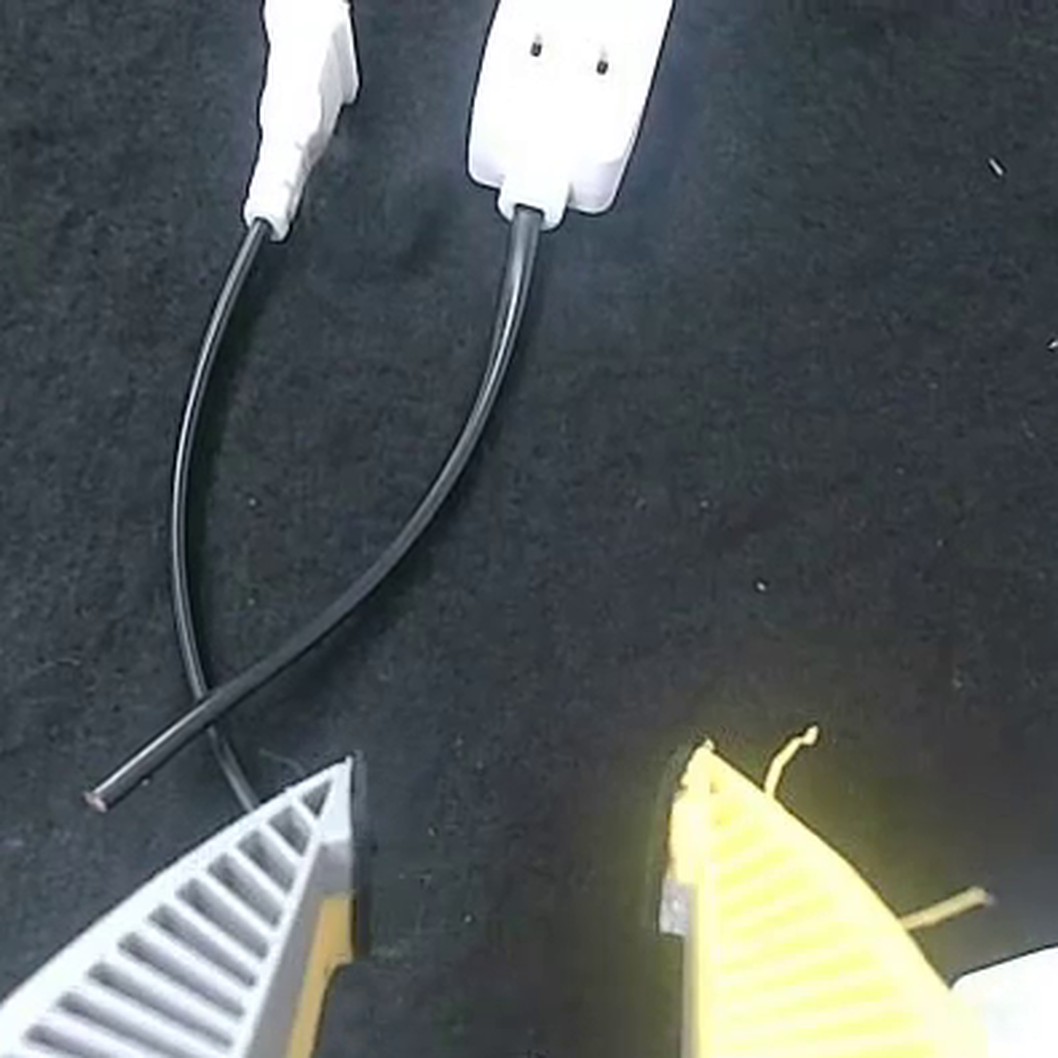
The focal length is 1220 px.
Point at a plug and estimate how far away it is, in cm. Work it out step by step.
Pixel: (566, 65)
Edge pixels: (479, 82), (638, 122)
Apparent size = sqrt((638 - 479)^2 + (122 - 82)^2) = 164 px
True size: about 3.1 cm
Depth = focal length * true size / apparent size = 1220 * 3.1 / 164 = 23.1 cm
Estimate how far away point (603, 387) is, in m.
0.224
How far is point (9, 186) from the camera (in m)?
0.232
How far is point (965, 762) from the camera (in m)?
0.198
